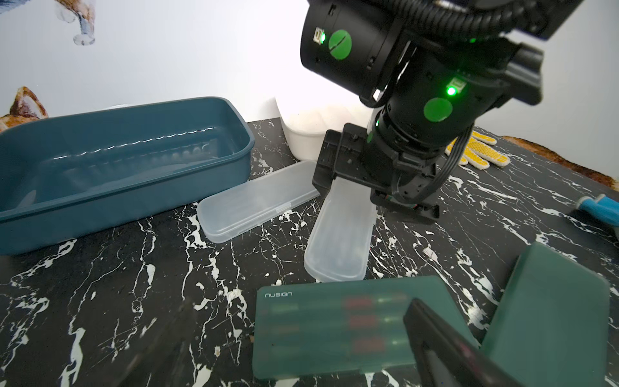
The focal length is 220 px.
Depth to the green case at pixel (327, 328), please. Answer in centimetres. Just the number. 20.4
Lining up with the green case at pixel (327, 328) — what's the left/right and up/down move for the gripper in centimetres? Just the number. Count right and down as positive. [2.3, 11.5]
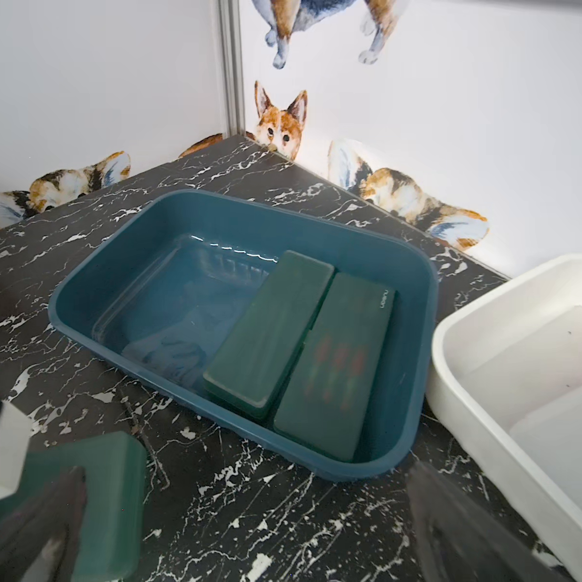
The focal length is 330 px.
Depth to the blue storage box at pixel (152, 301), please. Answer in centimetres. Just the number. 41.2
